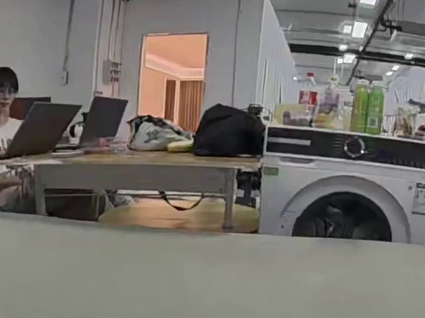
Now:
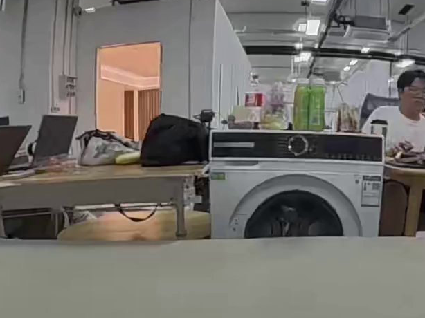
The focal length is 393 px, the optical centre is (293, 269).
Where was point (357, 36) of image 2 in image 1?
[402, 42]
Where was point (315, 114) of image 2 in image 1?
[373, 117]
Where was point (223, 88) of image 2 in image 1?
[267, 84]
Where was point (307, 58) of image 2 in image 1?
[351, 60]
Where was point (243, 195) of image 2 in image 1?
[294, 193]
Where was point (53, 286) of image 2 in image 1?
[105, 270]
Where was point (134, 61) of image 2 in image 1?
[179, 51]
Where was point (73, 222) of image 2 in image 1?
[115, 206]
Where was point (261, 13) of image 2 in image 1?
[307, 12]
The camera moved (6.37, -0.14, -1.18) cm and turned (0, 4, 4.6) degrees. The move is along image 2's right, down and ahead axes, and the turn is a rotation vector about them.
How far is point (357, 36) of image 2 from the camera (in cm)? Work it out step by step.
Same point in image 1: (402, 42)
Lens distortion: too large to triangulate
Depth ≈ 740.7 cm
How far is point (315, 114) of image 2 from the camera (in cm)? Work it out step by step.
Same point in image 1: (373, 117)
Lens distortion: too large to triangulate
Depth ≈ 122.2 cm
